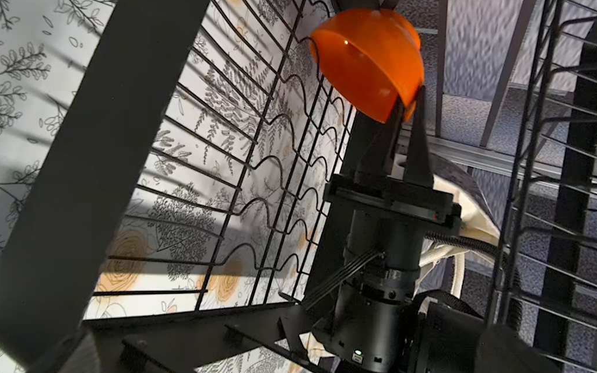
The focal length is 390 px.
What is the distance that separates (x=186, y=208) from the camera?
28.4 centimetres

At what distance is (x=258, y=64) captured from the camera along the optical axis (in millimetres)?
314

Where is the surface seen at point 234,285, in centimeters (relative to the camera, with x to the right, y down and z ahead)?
(-6.1, 8.5, 38.9)

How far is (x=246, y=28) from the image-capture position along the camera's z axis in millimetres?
284

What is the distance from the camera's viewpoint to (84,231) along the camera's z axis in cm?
13.6

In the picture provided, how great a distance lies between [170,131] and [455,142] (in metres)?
0.758

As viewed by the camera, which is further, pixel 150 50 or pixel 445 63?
pixel 445 63

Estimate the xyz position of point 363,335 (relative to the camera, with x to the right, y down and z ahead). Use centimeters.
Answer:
(4.6, 9.8, 30.7)

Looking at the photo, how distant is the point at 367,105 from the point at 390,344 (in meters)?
0.184

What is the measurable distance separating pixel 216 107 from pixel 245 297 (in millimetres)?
212

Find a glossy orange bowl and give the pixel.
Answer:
(370, 63)

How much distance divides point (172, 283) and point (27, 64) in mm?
181

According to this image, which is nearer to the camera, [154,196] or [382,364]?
[154,196]

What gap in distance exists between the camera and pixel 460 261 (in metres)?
0.691

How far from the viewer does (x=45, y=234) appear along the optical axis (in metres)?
0.143

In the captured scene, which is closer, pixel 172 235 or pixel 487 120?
pixel 172 235

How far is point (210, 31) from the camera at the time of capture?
0.249 meters

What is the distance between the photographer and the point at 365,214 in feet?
1.004
